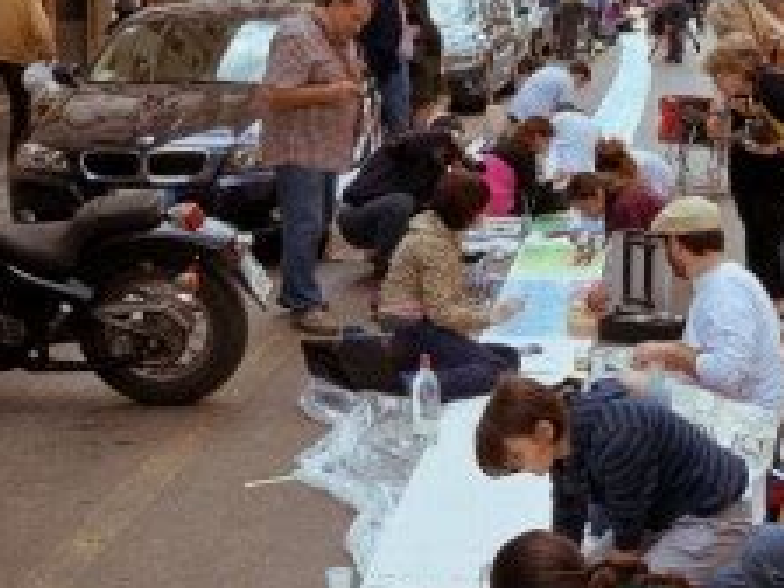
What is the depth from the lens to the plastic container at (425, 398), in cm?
728.1
